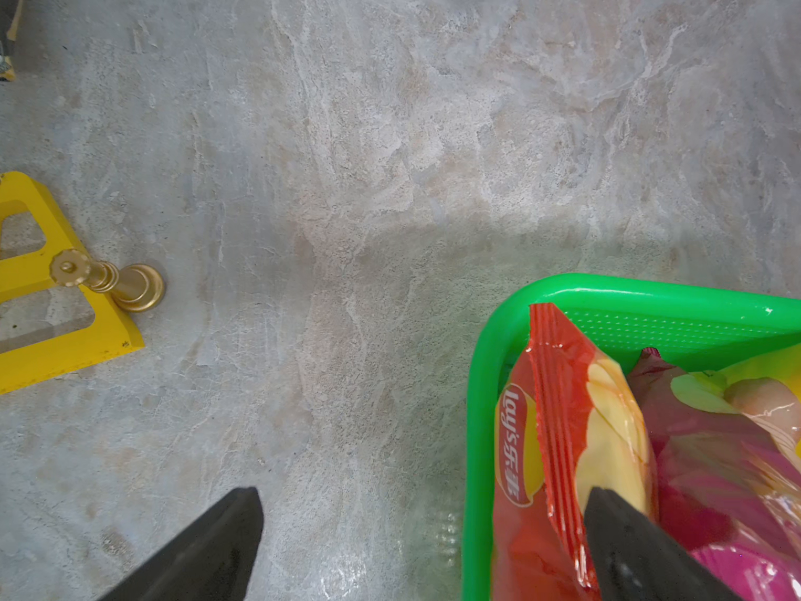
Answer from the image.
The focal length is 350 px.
Someone sharing the camera's viewpoint is told to glance toward the green basket seen at (709, 328). With 12 o'clock straight ahead, should they glance nearer 3 o'clock or 9 o'clock?
3 o'clock

For someone facing the lens head-on, which arm, left or right, would have to reach across their body to touch the green basket seen at (709, 328)?
right

